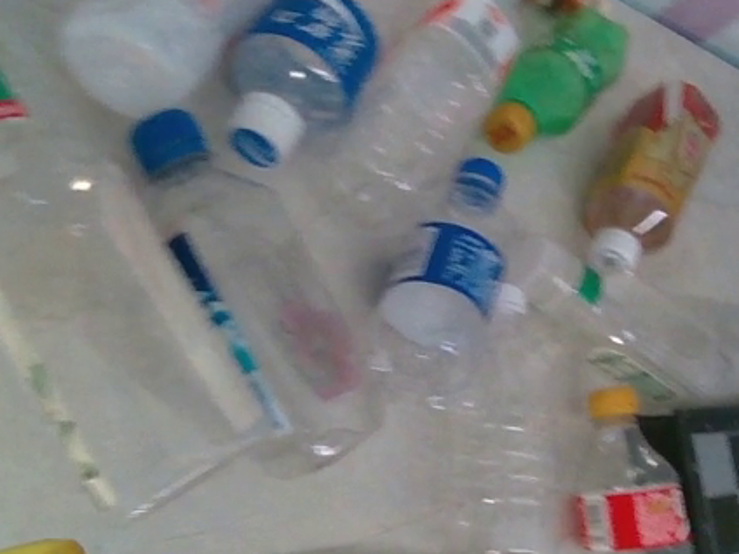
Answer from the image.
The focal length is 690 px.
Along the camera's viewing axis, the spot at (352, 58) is 33.9 centimetres out.
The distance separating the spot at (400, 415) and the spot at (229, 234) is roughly 14.0 centimetres.
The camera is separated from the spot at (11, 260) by 28.2 centimetres.
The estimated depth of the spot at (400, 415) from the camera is 36.3 centimetres.
